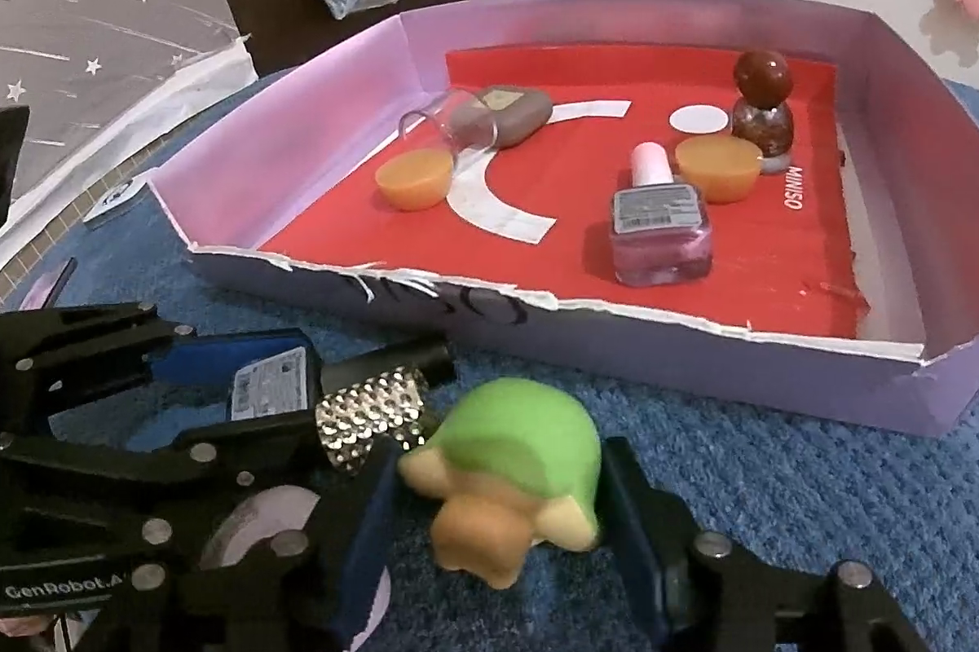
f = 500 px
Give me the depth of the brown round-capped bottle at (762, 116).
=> roughly 18.0 centimeters
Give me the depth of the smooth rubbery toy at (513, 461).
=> roughly 9.7 centimeters
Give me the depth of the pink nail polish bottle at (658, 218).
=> roughly 15.6 centimeters
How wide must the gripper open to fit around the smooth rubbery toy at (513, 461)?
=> roughly 3.8 centimeters
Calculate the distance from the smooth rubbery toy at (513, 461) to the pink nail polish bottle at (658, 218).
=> roughly 9.8 centimeters
